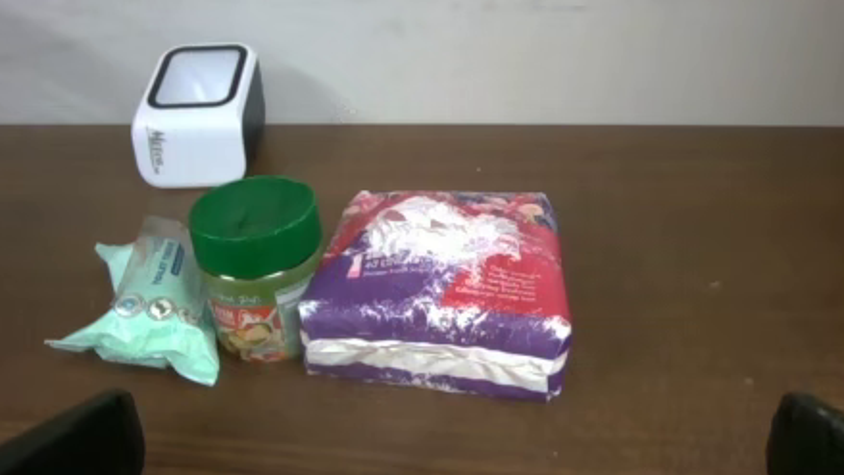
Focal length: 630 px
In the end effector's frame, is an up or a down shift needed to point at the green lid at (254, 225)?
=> Down.
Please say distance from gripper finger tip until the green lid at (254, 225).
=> 235 mm.
